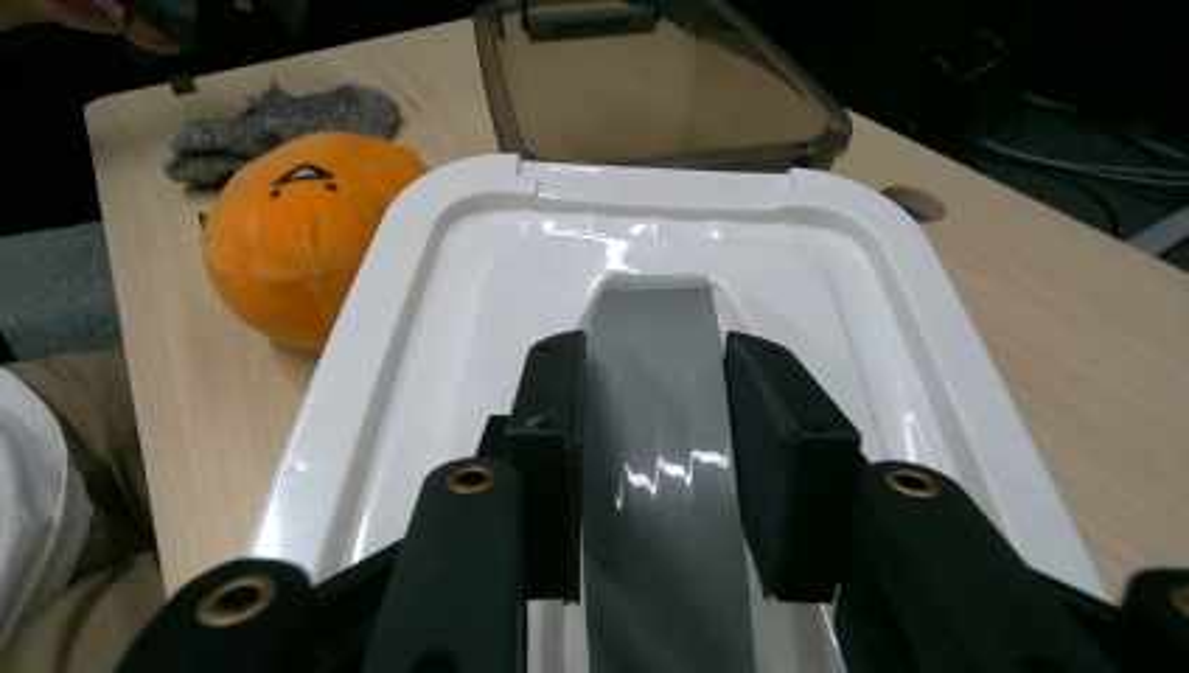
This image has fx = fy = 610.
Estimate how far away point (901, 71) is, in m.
1.590
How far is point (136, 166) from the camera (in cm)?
50.2
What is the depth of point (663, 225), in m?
0.199
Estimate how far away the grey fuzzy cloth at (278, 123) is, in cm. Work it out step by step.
Actual size ≈ 17.0 cm
Edges: (174, 153), (384, 94)
Size in pixels = √((384 - 174)² + (153 - 94)²) = 218 px
Depth = focal length · actual size / size in pixels = 610 · 17.0 / 218 = 47.6 cm
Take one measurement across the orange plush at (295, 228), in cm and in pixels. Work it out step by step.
Actual size ≈ 11.5 cm
Edges: (244, 319), (349, 134)
Size in pixels = √((349 - 244)² + (319 - 134)²) = 213 px
